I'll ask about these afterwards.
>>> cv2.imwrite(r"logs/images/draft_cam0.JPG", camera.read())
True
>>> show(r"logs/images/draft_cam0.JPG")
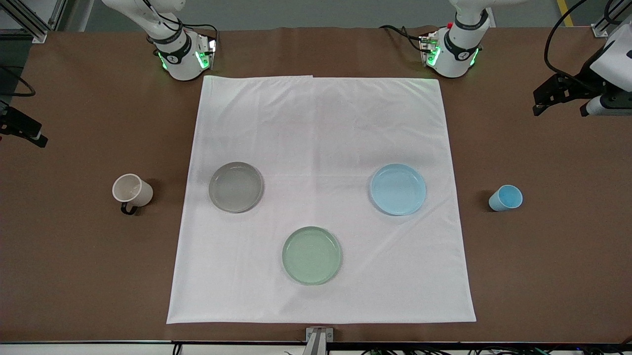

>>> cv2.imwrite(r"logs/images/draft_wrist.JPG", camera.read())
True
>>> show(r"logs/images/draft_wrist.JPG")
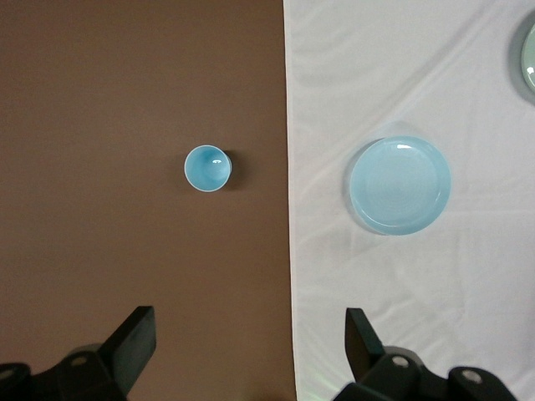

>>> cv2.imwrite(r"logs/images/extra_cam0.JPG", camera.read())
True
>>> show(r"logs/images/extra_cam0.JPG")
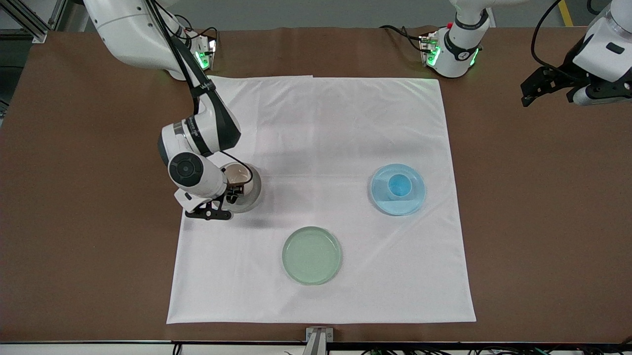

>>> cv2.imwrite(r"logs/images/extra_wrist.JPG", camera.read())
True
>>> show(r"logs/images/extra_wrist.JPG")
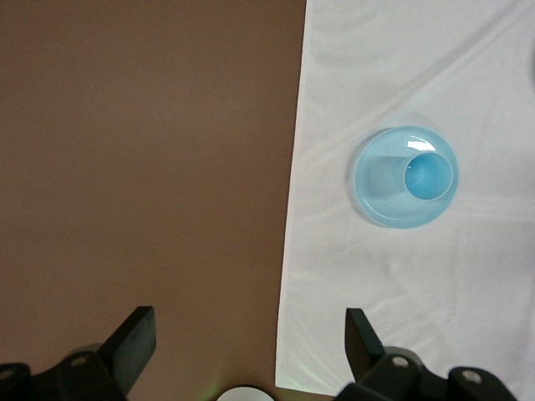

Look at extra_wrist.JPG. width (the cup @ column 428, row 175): 7 cm
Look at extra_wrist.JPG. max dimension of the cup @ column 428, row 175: 14 cm
